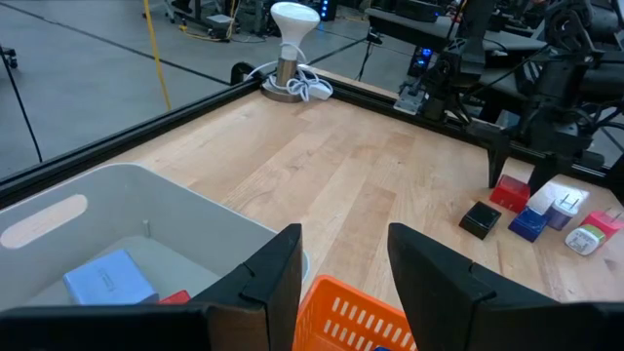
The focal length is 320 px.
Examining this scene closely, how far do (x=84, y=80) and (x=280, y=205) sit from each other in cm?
280.5

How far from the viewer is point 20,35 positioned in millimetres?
2953

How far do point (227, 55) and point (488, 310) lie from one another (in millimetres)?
3932

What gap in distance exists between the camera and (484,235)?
399 mm

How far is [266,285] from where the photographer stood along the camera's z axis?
0.065 m

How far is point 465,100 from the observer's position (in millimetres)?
663

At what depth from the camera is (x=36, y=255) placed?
0.776 feet

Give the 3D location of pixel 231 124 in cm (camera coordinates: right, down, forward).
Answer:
(-14.0, -9.2, 53.4)

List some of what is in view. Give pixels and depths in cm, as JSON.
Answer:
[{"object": "grey tray", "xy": [185, 211], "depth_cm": 26.9}, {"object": "light blue block", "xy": [107, 278], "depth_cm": 23.8}, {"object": "orange tray", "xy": [340, 317], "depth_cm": 24.4}]

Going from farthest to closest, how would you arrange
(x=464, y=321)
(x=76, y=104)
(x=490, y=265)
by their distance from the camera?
(x=76, y=104)
(x=490, y=265)
(x=464, y=321)

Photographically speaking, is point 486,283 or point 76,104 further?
point 76,104

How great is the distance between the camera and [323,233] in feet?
1.187

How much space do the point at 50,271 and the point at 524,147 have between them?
75.3 cm

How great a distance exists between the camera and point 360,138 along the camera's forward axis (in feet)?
1.895

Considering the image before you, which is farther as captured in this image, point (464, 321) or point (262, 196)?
point (262, 196)

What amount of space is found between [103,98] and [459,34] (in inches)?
96.89

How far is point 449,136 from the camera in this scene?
65.9cm

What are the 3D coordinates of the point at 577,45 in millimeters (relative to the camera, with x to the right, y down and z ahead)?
(339, -172, 403)
